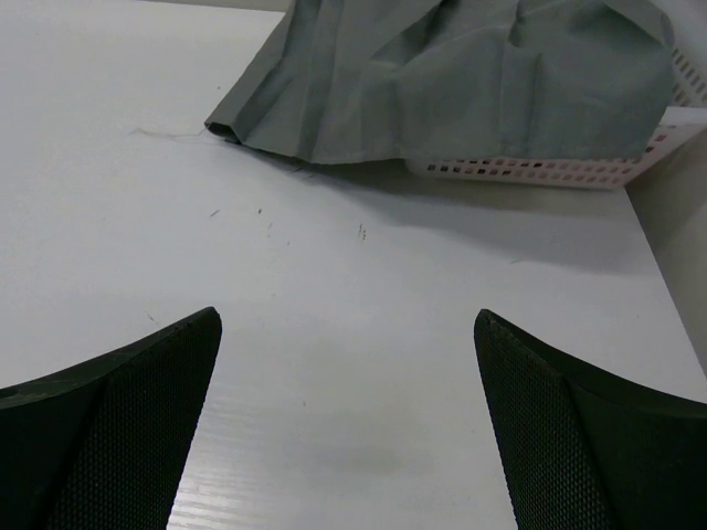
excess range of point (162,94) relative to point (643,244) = 8.1 cm
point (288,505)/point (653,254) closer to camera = Point (288,505)
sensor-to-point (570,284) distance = 32.1 cm
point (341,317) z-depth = 29.2 cm
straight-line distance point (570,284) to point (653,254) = 11.8 cm
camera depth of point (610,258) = 33.9 cm
